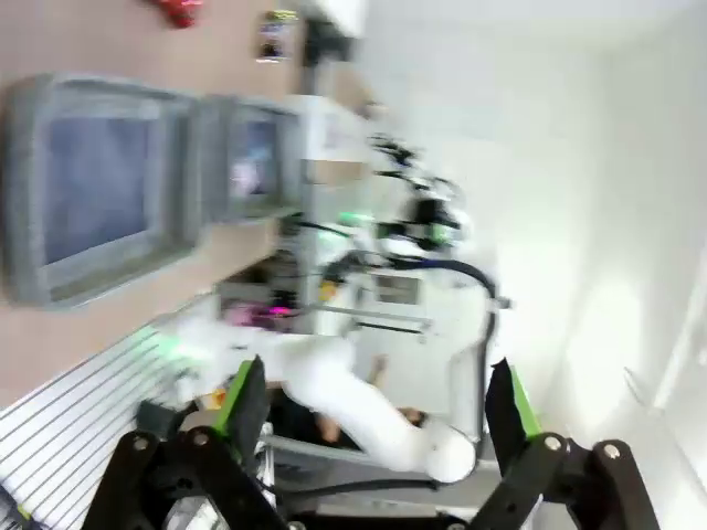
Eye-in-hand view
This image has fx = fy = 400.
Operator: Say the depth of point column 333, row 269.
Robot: 2.11 m
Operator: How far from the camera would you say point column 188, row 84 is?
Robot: 0.54 m
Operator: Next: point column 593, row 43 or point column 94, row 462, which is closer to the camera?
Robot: point column 94, row 462
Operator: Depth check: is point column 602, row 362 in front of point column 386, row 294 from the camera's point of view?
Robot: yes
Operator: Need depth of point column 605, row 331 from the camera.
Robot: 2.40 m
